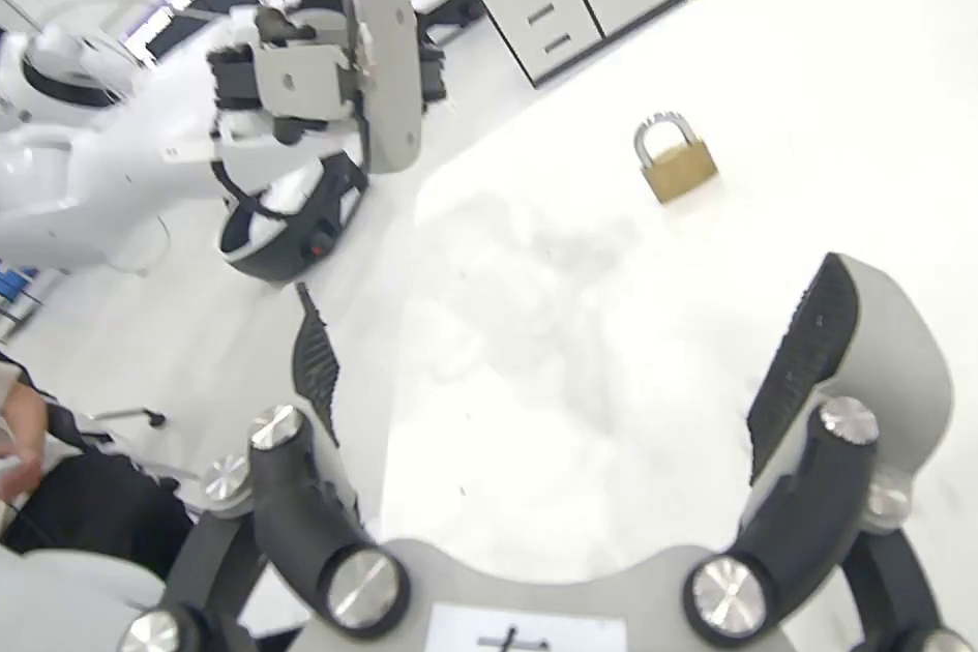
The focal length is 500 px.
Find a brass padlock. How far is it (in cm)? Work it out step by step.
Location: (683, 168)
Endpoints: (642, 169), (697, 138)
Size in the image = √((697 − 642)² + (169 − 138)²) = 63 px
Real size ≈ 3.9 cm
Distance from the camera = focal length × real size ÷ size in the image = 500 × 3.9 ÷ 63 = 31.0 cm
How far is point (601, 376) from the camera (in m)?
0.28
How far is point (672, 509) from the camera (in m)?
0.22
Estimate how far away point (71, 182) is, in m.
0.36
